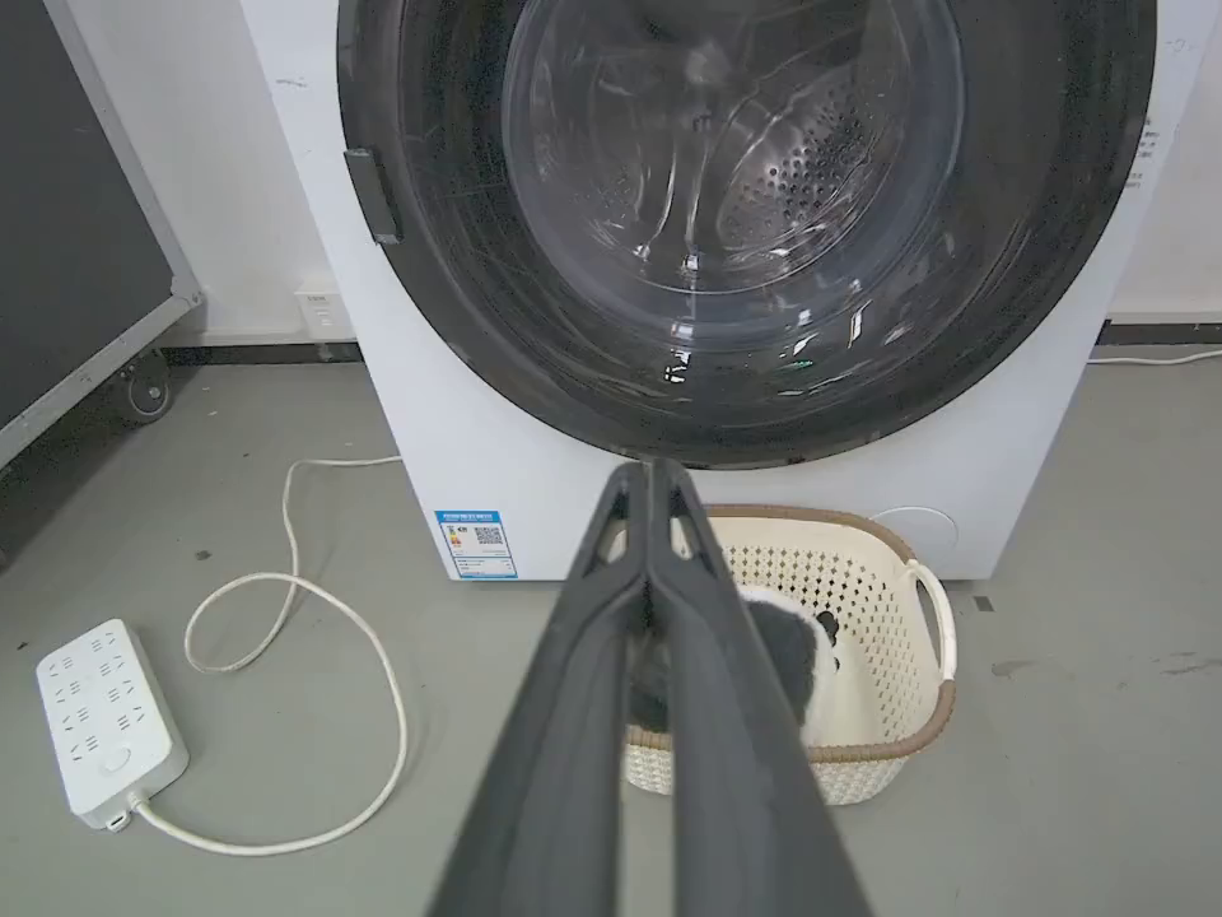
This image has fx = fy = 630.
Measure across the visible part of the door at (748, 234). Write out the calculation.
True size ~ 47.7 cm
Edge pixels: (373, 234), (1101, 234)
Size in the image = 1101 - 373 = 728 px
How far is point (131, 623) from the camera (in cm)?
73.4
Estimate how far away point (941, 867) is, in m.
0.494
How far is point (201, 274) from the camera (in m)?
1.101
